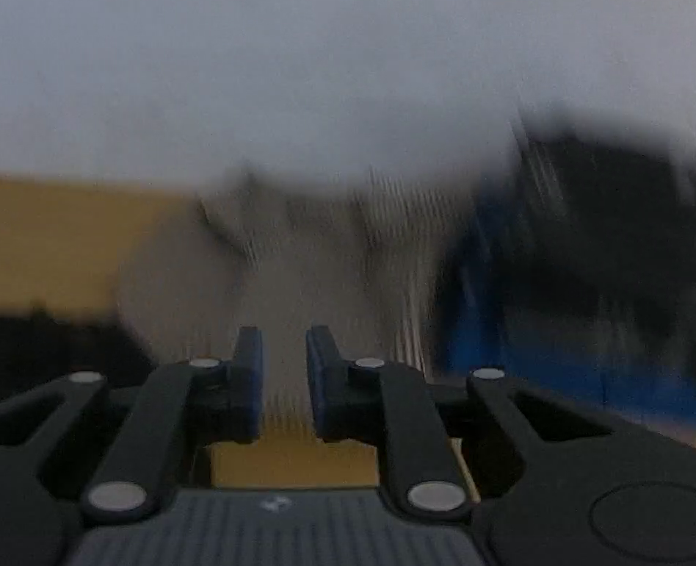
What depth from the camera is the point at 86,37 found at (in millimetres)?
512

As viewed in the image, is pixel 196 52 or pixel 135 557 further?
pixel 196 52

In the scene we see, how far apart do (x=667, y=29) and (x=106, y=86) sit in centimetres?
60.5

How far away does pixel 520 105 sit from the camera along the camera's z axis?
1.617 feet

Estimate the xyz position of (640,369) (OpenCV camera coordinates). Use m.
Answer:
(0.183, 0.054, 0.302)

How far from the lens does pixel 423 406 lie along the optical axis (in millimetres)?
87

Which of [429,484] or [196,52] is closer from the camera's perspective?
[429,484]

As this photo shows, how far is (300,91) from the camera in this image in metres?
0.52

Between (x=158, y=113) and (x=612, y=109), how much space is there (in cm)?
48.0

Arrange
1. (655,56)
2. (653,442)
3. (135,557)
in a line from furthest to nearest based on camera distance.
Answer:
(655,56), (653,442), (135,557)

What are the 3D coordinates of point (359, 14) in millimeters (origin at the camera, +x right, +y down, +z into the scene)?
(16, -252, 471)

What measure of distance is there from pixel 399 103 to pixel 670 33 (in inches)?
11.54

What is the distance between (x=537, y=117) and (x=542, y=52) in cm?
6.5

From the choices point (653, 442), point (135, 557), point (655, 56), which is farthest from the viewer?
point (655, 56)

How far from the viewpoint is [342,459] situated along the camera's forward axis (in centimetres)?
33.4

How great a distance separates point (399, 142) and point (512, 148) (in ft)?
0.37

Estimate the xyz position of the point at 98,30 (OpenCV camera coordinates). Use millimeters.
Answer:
(-269, -278, 507)

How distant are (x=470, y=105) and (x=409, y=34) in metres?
0.09

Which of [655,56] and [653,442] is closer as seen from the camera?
[653,442]

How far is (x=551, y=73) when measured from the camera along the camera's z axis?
1.550 ft

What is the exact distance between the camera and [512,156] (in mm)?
521

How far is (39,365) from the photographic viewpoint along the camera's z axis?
38.2 centimetres

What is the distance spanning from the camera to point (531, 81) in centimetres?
48.0
